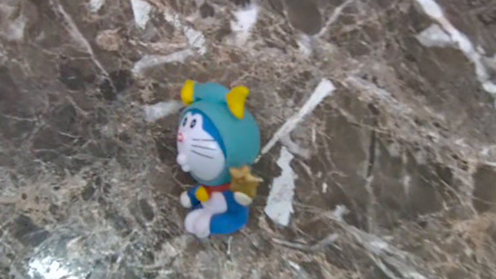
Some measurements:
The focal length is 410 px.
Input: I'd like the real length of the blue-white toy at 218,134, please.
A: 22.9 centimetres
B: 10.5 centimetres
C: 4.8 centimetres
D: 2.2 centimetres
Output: C
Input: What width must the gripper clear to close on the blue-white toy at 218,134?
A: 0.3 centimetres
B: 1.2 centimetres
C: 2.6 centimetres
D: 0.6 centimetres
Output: C
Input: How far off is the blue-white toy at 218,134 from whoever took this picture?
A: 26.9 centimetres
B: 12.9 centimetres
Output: B
